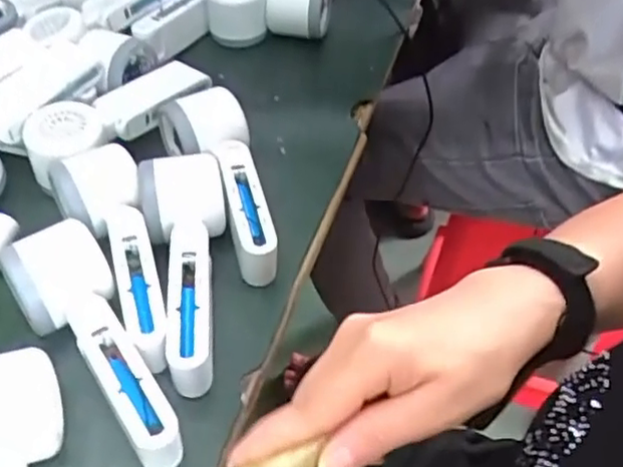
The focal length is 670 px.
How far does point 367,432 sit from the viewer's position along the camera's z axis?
0.286 metres

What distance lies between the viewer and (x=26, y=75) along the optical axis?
0.515 metres

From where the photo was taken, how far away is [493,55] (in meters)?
0.898

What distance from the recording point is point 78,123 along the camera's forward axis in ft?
1.584

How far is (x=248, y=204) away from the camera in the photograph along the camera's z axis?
44.7cm

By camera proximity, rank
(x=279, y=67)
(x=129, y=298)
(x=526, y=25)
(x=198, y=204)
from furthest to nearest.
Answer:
(x=526, y=25) → (x=279, y=67) → (x=198, y=204) → (x=129, y=298)

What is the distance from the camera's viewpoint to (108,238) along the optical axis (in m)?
0.431

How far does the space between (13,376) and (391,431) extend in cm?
20.4

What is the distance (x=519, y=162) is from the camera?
0.790 meters

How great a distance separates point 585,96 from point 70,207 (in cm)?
55.9

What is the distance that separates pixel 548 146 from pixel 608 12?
7.07 inches

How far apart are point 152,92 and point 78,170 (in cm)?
14.3

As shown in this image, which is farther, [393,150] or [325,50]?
[393,150]

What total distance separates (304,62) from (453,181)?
0.997 ft

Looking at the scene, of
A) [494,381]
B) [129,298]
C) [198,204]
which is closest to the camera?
[494,381]

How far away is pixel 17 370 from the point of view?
0.355 meters

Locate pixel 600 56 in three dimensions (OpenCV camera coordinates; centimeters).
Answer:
(28.9, -17.8, 68.0)

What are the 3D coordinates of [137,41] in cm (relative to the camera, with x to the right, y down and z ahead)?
(-14.9, -16.4, 55.9)

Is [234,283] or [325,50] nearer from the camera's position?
[234,283]

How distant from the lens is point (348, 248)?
1.012 metres

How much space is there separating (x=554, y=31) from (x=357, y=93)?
0.746ft

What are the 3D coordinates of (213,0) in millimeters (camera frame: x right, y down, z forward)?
(-93, -221, 620)

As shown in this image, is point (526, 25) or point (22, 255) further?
point (526, 25)
